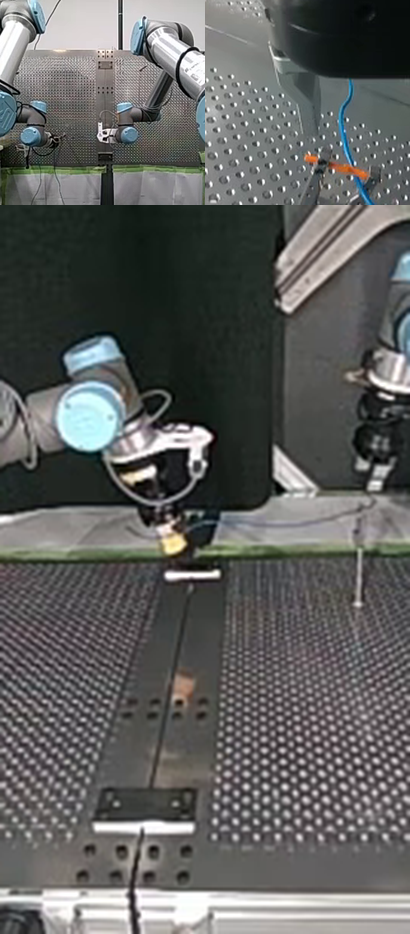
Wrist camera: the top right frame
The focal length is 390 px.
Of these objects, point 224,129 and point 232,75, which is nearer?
point 224,129

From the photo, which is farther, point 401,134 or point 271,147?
point 401,134

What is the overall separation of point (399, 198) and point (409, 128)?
111 millimetres

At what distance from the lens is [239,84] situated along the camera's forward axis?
0.449 m

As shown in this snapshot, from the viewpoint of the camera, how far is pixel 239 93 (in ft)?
1.449

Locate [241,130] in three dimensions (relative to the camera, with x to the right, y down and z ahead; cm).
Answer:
(-6.6, 2.8, 40.1)

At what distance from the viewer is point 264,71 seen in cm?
47.5

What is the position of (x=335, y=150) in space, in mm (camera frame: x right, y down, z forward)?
(30, 51, 410)

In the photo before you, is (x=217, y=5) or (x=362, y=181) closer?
(x=362, y=181)

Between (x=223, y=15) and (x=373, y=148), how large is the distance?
0.271m

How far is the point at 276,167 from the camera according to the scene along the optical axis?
1.239 ft

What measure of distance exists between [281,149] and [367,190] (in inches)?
8.29

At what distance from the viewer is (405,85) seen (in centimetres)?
52.8

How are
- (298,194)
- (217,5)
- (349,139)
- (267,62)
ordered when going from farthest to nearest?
(217,5), (267,62), (349,139), (298,194)

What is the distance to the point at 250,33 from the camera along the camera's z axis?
52.3 centimetres

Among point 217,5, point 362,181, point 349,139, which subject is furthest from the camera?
point 217,5

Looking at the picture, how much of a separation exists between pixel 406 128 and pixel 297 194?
0.176 metres

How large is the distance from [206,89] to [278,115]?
0.081 m

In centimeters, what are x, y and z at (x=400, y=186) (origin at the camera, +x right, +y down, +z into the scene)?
(9.7, 8.8, 39.6)

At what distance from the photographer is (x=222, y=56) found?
477 millimetres

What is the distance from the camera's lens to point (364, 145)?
16.88 inches

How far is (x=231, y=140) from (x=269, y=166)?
4.5 cm

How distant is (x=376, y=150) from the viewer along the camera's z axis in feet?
1.393
